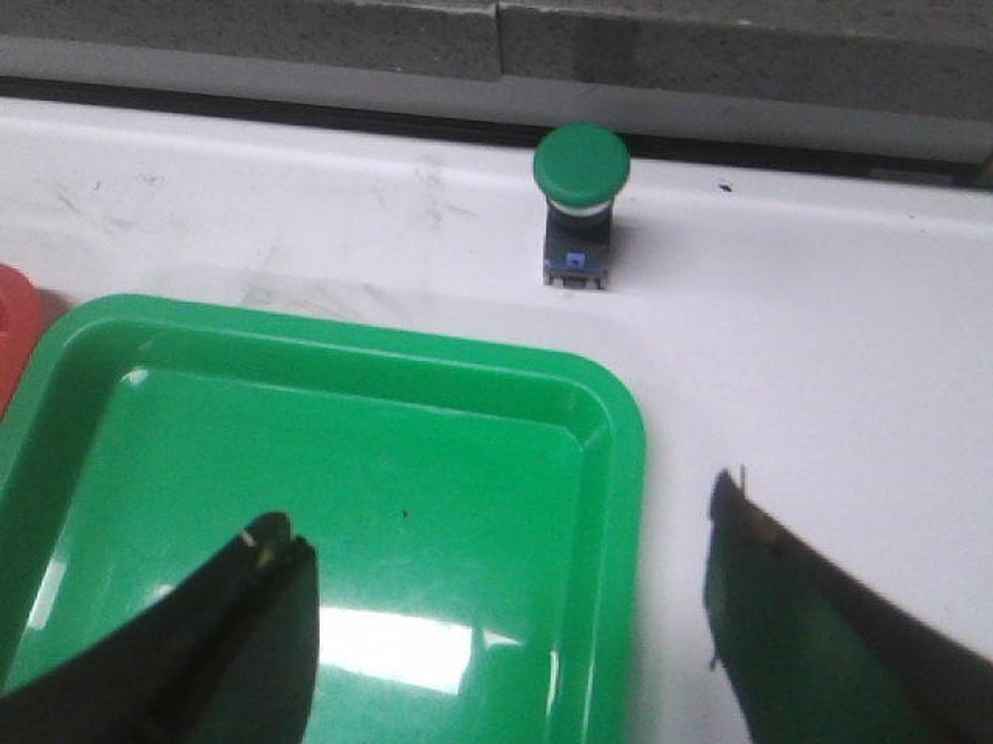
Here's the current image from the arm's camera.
I want to know how far the green button is from the camera.
[a] 591 mm
[b] 153 mm
[c] 301 mm
c
How much does the wrist need to advance for the fingertips to be even with the green tray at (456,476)?
[a] 294 mm
[b] 189 mm
[c] 457 mm
b
How far across, left or right, is the green tray from the jaws?
19 mm left
Distance and direction, both horizontal and vertical, from the gripper's aim to the green button?
[a] 30 mm right, 37 mm up
[b] 30 mm left, 37 mm down
[c] 30 mm right, 37 mm down
[d] 30 mm left, 37 mm up
a
